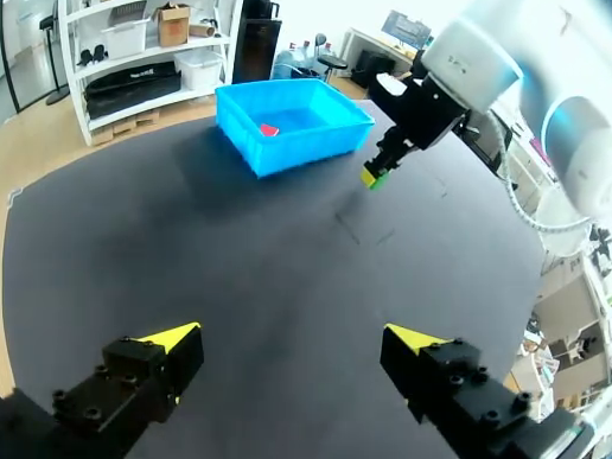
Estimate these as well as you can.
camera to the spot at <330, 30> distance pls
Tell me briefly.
Close to 75.2 in.

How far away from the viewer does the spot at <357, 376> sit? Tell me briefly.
Maybe 8.9 in.

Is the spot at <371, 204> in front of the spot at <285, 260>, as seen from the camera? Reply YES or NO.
NO

